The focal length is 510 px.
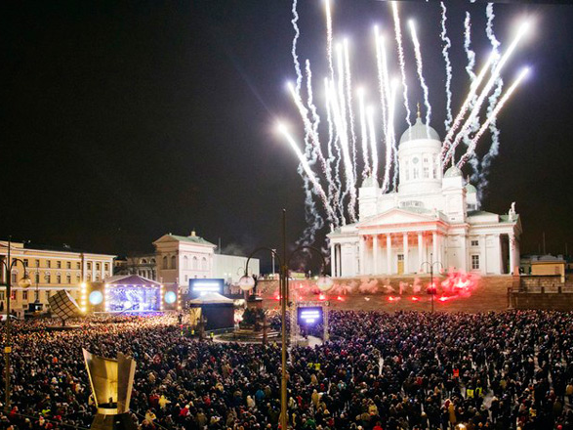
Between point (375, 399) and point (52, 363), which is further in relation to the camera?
point (52, 363)

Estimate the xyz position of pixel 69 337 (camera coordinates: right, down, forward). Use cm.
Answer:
(-1157, 654, 2723)

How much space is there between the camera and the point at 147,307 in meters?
56.6

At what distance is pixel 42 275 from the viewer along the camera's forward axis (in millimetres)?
70773

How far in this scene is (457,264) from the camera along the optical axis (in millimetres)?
61977

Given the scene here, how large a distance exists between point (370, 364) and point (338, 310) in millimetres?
26355

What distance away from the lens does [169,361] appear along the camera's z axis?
67.3ft

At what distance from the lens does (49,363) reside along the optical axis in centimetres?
1909

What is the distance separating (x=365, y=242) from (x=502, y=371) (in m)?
44.2

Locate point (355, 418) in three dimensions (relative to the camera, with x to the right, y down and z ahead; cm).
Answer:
(175, 514, 1296)

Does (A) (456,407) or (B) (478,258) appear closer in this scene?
(A) (456,407)

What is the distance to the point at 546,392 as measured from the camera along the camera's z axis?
15.3m

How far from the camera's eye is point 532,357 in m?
19.6

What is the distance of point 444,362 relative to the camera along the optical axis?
19.6 meters

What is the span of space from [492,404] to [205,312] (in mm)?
24672

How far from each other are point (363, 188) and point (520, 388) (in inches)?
2203

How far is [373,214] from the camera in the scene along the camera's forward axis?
228ft

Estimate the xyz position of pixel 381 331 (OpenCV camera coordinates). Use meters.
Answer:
(4.72, 5.82, 25.65)

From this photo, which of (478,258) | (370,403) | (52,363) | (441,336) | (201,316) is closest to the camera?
(370,403)

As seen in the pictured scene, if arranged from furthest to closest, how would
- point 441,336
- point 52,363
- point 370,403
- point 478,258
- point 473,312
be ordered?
1. point 478,258
2. point 473,312
3. point 441,336
4. point 52,363
5. point 370,403

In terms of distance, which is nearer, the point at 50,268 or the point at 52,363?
the point at 52,363

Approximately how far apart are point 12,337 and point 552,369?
2610cm

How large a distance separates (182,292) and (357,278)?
87.0 feet
